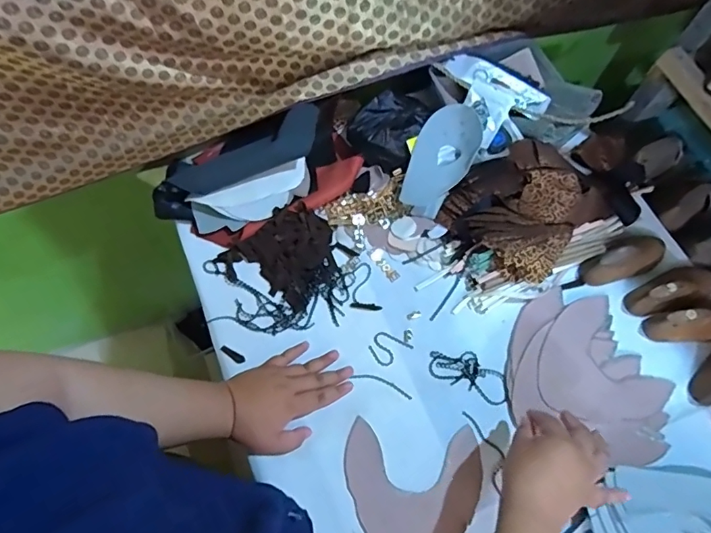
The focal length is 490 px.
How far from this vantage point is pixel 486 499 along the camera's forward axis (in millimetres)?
594

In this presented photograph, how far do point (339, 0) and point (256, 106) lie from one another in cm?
20.0

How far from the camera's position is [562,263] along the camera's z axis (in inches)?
27.80

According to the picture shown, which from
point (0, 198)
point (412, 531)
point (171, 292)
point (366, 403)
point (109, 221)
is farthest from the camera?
point (171, 292)

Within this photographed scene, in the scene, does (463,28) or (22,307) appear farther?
(22,307)

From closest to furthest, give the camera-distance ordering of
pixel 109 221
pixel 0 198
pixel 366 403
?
pixel 366 403
pixel 0 198
pixel 109 221

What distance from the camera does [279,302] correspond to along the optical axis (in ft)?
2.21

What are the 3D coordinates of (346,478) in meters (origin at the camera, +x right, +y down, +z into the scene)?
(-0.011, 0.261, 0.599)

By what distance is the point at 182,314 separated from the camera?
139.3 centimetres

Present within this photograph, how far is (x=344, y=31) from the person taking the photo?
2.273ft

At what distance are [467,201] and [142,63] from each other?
0.49 m

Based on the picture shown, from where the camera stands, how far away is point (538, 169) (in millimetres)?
705

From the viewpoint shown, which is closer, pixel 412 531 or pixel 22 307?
pixel 412 531

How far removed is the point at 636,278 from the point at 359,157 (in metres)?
0.44

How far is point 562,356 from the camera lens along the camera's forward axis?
0.67 meters

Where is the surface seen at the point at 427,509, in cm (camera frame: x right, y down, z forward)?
(8.4, 28.9, 58.1)

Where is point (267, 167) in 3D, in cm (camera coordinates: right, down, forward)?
(-12.9, -14.3, 69.8)

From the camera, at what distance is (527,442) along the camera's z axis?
51.8 cm

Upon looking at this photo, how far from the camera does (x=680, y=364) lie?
26.82 inches

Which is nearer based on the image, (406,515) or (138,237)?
(406,515)

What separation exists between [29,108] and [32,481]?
62.5cm

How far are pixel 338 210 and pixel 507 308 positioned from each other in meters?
0.28

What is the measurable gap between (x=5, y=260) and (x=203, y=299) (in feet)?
2.15
